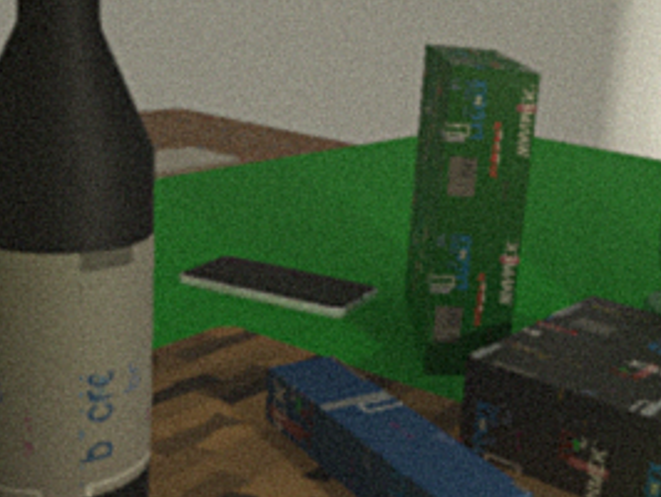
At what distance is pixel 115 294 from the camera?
42.8cm

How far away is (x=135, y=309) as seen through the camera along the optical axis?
439 millimetres

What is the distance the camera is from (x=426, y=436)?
1.709 ft

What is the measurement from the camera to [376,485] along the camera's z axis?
1.661 ft

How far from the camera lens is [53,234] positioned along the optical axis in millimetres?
409

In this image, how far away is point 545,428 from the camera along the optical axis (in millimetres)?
537

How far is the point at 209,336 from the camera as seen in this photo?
29.07 inches

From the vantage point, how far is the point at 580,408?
520 mm
